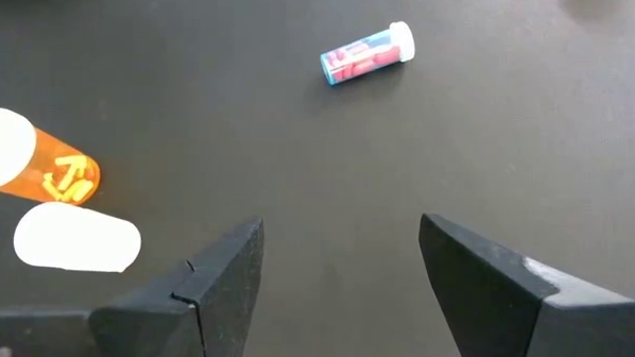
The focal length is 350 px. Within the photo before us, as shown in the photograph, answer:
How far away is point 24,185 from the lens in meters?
0.19

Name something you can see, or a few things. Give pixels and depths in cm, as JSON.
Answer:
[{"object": "pink bottle", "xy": [367, 51], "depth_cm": 23.9}, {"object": "orange bottle", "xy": [38, 165], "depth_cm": 19.3}]

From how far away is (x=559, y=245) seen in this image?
206mm

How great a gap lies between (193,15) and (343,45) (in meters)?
0.13

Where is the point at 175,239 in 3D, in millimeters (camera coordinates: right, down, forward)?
(-93, 40, 227)

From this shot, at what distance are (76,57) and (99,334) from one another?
322 mm

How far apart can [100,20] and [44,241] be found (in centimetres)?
21.3

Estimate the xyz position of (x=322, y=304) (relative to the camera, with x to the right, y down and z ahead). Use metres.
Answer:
(0.003, 0.075, 0.207)

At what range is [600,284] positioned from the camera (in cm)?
19.8

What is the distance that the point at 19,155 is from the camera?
18.4 cm

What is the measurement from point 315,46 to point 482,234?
0.18 meters

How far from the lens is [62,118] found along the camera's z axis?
0.26 meters

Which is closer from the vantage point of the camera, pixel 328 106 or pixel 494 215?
pixel 494 215

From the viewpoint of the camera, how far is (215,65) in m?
0.27

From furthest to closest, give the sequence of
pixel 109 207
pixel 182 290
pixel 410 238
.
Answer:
1. pixel 109 207
2. pixel 410 238
3. pixel 182 290

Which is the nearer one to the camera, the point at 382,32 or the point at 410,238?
the point at 410,238

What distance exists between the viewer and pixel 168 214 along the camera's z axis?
0.764ft

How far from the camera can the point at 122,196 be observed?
0.787 ft
